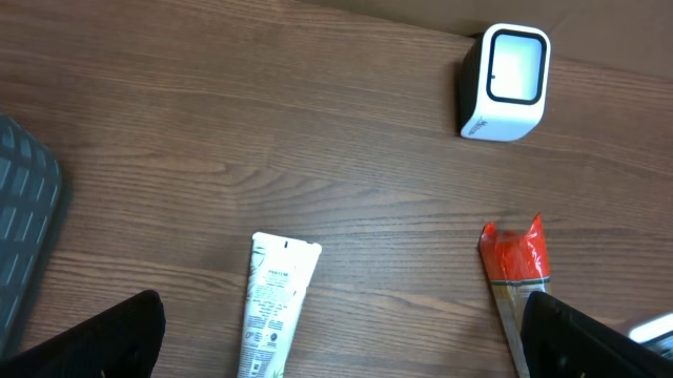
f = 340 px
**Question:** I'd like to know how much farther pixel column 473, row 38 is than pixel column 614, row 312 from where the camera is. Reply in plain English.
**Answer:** Looks like 79 millimetres.

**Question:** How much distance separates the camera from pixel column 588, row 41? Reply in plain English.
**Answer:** Close to 489 millimetres.

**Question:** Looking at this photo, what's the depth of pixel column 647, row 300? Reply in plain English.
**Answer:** 439 millimetres, roughly.

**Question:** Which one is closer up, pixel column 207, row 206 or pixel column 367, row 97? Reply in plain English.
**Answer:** That would be pixel column 207, row 206.

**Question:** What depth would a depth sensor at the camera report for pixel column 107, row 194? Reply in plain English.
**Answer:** It's about 377 millimetres away.

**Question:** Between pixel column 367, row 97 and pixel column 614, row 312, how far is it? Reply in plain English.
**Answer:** Best guess: 419 millimetres.

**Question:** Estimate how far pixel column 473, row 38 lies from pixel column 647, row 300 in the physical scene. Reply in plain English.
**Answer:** About 426 millimetres apart.

